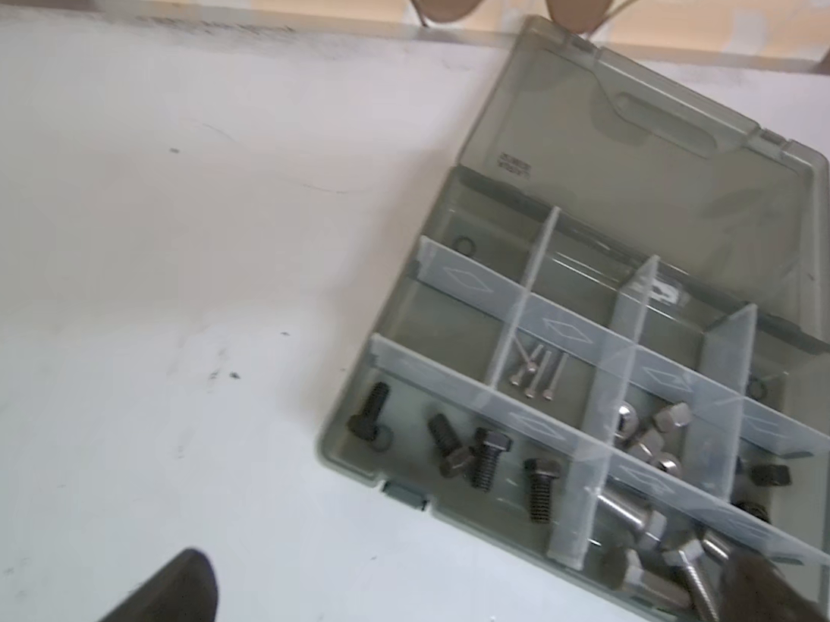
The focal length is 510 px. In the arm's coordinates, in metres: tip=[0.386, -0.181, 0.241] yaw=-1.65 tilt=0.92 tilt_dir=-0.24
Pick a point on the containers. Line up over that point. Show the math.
Containers: at (475, 284)
Going straight down, the gripper lands at: (379, 561)
Gap right in the picture ≈ 0.047 m
Gap up in the picture ≈ 0.150 m
Picture right, in the arm's axes = (cos(yaw), sin(yaw)) = (cos(-1.65), sin(-1.65)) = (-0.079, -0.997)
Picture up, in the arm's axes = (-sin(yaw), cos(yaw)) = (0.997, -0.079)
Move = gap right × picture right + gap up × picture up = 0.047 × (-0.079, -0.997) + 0.150 × (0.997, -0.079) = (0.146, -0.059) m
Target = tip + move = (0.386, -0.181) + (0.146, -0.059) = (0.532, -0.240) m
Distance to move = √(0.146² + (-0.059)²) = 0.157 m
Lined up to begin with (within 0.02 m)? 0.157 ≥ 0.02, so no
